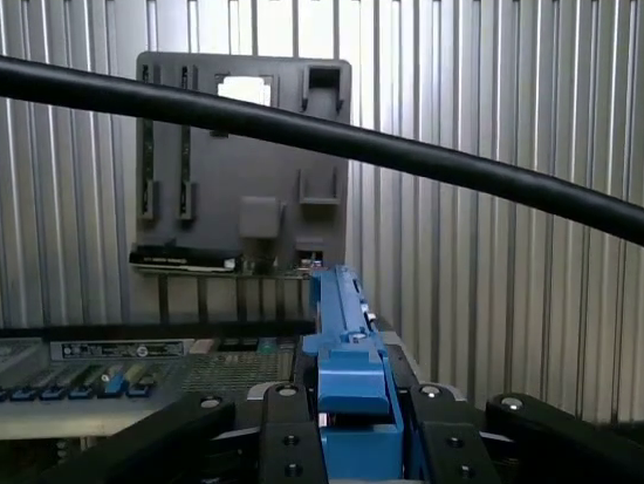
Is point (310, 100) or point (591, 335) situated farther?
point (591, 335)

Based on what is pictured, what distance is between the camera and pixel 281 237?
0.452 meters

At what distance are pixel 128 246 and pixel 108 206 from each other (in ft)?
0.143

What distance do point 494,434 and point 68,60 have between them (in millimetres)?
486

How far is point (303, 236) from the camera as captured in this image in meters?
0.455

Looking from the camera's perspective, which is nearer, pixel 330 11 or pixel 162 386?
pixel 162 386

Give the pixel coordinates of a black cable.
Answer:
(289,129)

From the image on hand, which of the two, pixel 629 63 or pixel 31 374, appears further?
pixel 629 63

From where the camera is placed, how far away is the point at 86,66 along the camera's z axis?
1.425 ft

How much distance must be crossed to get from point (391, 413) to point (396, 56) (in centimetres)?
40.9

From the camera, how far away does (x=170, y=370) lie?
14.71 inches

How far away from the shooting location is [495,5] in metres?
0.457

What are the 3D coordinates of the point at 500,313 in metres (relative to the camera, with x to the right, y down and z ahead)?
(0.186, 0.074, 0.482)

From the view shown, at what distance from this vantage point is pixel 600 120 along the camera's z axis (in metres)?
0.471

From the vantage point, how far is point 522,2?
1.496ft

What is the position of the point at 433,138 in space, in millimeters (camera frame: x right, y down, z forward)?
(112, -103, 461)

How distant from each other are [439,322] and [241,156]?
0.859 feet

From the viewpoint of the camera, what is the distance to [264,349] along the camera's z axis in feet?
1.370
